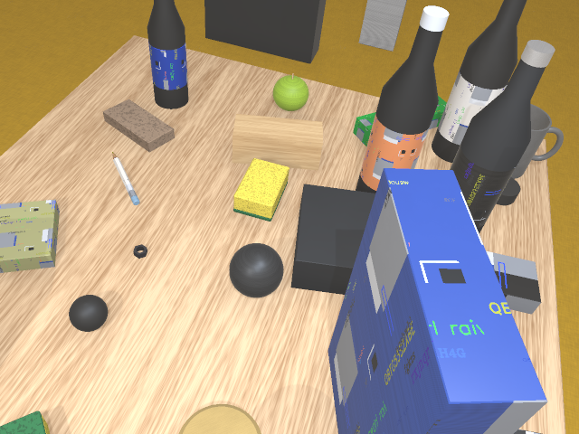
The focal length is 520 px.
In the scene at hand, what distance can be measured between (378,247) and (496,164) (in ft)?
1.001

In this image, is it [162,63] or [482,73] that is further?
[162,63]

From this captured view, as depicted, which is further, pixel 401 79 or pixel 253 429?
pixel 401 79

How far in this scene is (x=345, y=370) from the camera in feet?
1.761

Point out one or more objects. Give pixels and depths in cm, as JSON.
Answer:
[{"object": "bottle", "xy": [499, 136], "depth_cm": 62.8}, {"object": "box", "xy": [427, 322], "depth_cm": 32.0}, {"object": "block", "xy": [278, 141], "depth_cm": 81.2}, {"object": "pencil", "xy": [126, 180], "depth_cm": 78.2}]

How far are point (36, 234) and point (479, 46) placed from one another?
0.674 meters

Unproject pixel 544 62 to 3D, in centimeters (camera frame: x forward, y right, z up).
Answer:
(57.3, 28.0, 16.9)

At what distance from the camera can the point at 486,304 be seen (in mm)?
333

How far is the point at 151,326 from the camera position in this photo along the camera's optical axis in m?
0.630

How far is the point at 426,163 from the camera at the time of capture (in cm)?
89.4

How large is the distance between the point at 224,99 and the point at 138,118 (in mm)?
172

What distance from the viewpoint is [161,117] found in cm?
90.9

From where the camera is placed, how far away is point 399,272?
0.372 m

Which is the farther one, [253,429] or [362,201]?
[362,201]

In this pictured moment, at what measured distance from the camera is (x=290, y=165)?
0.848 metres

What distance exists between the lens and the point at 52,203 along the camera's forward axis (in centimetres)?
71.5

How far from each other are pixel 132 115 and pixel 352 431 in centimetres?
61.9

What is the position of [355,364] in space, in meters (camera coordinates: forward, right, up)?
(0.492, 0.063, -0.139)
